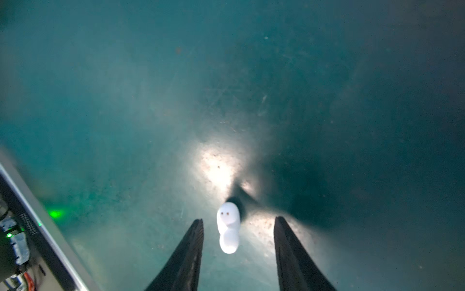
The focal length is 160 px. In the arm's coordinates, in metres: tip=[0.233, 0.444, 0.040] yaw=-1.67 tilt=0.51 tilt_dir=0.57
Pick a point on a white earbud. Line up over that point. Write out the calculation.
White earbud: pixel (228, 227)
Going straight down, the gripper lands at: (243, 205)
Offset right in the picture: about -0.006 m
Offset up in the picture: about -0.008 m
Picture right, in the arm's axes = (cos(yaw), sin(yaw)) = (cos(-1.67), sin(-1.67)) = (-0.099, -0.995)
Picture up, in the arm's axes = (-sin(yaw), cos(yaw)) = (0.995, -0.099)
Move = offset right * picture right + offset up * picture up = -0.006 * (-0.099, -0.995) + (-0.008) * (0.995, -0.099) = (-0.007, 0.007) m
Target = tip + move = (0.233, 0.444) + (-0.007, 0.007) = (0.226, 0.451) m
Length of the move = sqrt((-0.007)^2 + 0.007^2) = 0.010 m
Lined up before the move (within 0.02 m)? 0.010 < 0.02, so yes
